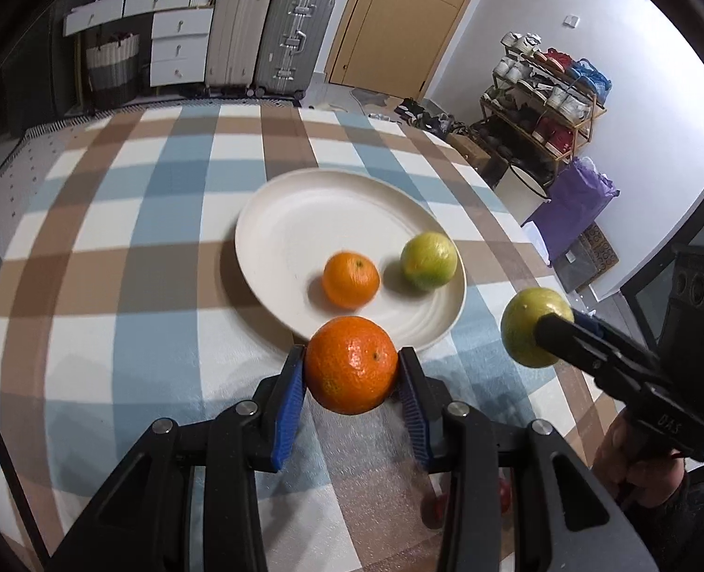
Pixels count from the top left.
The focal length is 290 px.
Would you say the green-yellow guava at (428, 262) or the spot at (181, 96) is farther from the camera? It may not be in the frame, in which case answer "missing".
the spot at (181, 96)

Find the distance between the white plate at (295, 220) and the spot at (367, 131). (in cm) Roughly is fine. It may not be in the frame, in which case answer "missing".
28 centimetres

